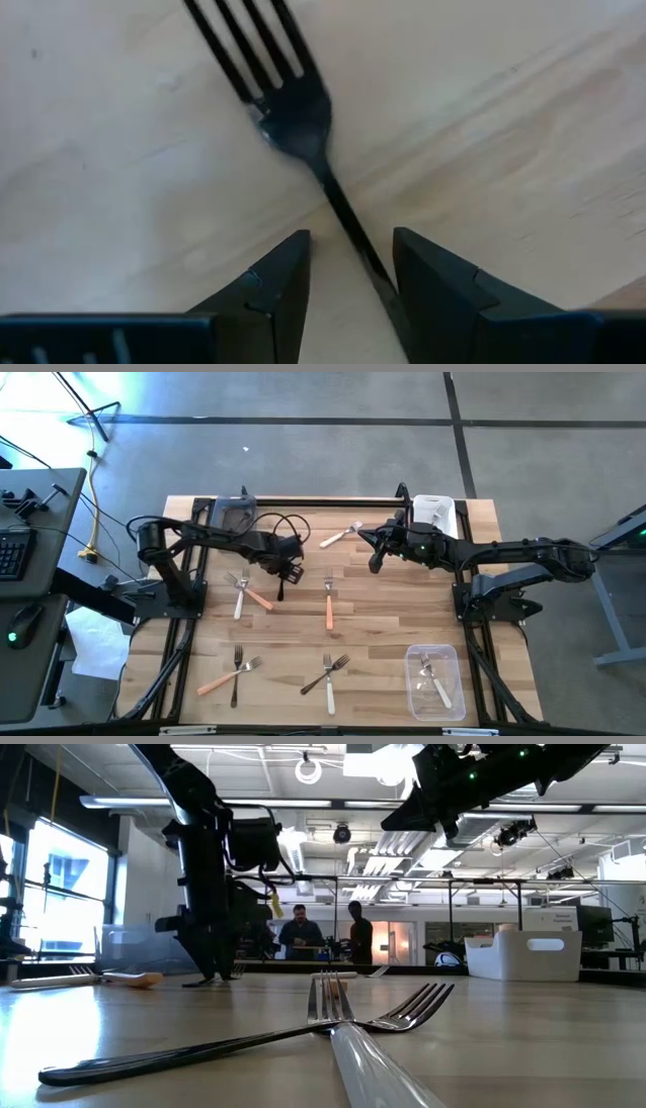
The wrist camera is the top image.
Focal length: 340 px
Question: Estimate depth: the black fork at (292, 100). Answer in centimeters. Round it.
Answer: 10 cm

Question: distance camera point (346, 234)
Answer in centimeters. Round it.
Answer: 11 cm

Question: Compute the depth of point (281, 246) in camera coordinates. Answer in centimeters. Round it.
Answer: 9 cm

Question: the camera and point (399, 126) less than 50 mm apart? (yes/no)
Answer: no

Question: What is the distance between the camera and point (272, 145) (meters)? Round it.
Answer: 0.10 m

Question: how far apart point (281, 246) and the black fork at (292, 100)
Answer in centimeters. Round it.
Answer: 4 cm

